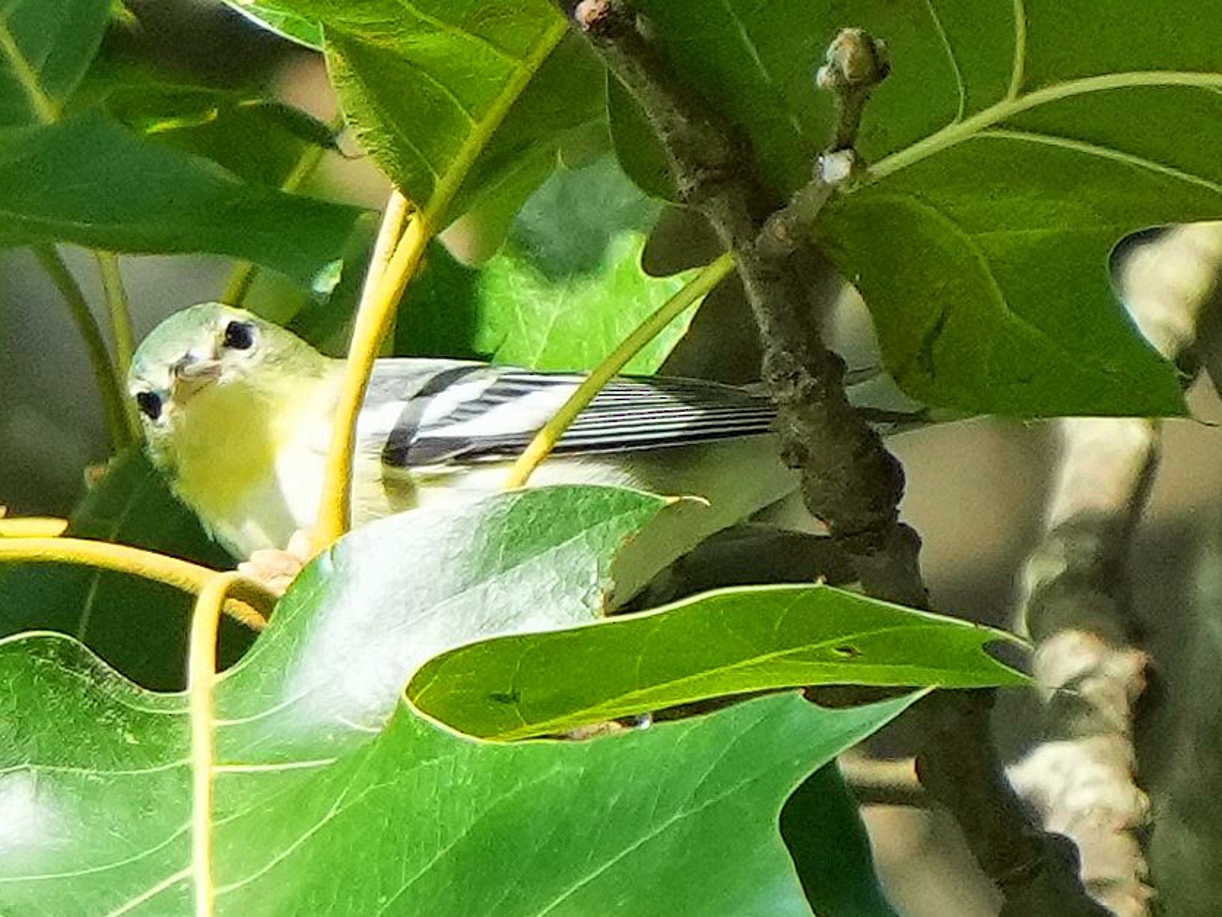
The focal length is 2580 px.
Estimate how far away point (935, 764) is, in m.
0.276
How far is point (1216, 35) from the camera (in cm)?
23.6
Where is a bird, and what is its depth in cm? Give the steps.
Pixel: (421, 432)
Edge pixels: (137, 411), (775, 451)
Size in pixels = √((775 - 137)² + (451 - 411)²) = 639 px
Actual size ≈ 8.5 cm
Depth = focal length · actual size / size in pixels = 2580 · 8.5 / 639 = 34.3 cm
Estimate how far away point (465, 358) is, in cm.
32.7
